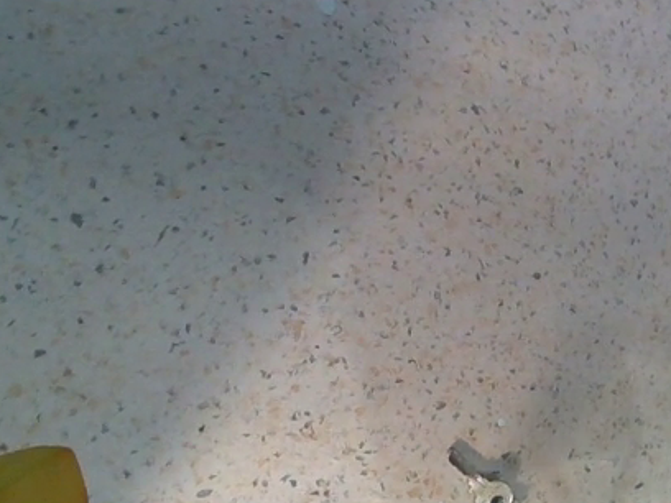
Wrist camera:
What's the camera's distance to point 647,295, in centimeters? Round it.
about 29 cm
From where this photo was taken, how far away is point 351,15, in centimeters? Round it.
about 24 cm
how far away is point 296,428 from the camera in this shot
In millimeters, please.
about 219 mm
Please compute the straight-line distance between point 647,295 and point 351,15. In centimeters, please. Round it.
about 19 cm
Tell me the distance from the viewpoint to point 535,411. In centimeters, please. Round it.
about 26 cm
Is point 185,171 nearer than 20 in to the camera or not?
yes
